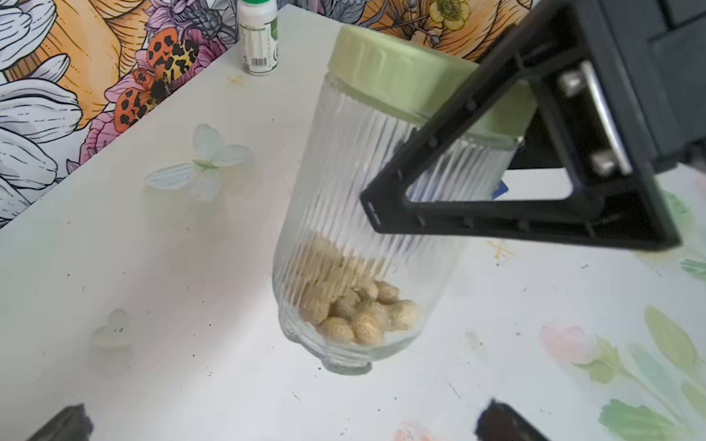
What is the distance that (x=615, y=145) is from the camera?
0.116 metres

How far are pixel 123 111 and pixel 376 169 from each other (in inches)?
16.73

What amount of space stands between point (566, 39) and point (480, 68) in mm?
21

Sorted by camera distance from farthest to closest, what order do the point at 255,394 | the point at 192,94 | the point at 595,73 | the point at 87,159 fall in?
the point at 192,94
the point at 87,159
the point at 255,394
the point at 595,73

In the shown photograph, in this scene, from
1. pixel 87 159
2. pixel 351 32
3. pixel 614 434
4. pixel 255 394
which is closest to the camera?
pixel 351 32

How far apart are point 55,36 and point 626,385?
0.566 metres

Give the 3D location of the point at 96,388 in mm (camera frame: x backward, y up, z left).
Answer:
(-294, -124, 203)

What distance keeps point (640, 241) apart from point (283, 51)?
543mm

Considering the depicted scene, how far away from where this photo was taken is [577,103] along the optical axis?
120mm

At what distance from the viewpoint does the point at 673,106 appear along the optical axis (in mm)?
113

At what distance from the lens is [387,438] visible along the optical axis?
31.0cm

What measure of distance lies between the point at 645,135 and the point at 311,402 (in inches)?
10.77

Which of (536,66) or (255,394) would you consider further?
(255,394)

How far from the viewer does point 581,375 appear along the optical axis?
36.1 cm

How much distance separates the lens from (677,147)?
0.114 meters

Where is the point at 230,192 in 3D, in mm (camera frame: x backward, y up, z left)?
(-421, 29, 136)

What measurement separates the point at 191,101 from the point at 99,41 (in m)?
0.130

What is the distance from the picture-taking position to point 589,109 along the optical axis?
0.389 ft

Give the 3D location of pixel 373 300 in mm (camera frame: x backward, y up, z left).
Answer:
(-176, -31, -6)

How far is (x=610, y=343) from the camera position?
0.381 meters

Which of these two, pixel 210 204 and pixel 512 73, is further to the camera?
pixel 210 204

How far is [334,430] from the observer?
307mm

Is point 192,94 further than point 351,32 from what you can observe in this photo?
Yes
